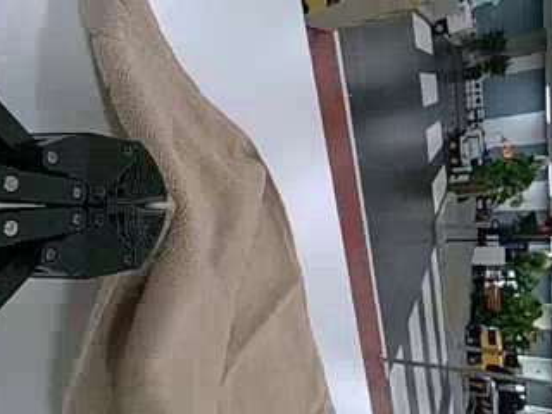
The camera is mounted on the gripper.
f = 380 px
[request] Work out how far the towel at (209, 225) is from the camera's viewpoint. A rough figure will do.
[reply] 30 centimeters
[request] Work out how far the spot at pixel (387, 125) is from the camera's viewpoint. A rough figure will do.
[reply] 410 centimeters
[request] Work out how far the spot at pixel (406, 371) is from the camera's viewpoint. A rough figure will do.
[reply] 414 centimeters
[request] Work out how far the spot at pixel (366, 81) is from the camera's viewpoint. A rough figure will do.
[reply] 351 centimeters
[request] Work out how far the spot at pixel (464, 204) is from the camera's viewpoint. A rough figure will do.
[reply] 899 centimeters
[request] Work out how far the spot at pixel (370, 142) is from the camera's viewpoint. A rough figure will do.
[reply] 347 centimeters
